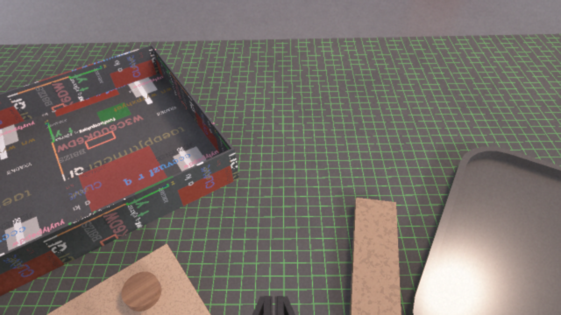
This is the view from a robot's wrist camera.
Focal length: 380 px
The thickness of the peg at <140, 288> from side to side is 0.020 m.
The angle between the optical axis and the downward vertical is 42 degrees.
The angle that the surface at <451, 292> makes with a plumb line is 90 degrees.
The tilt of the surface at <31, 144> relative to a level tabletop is 0 degrees.
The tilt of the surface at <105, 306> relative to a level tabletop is 0 degrees.
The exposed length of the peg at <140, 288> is 0.006 m.
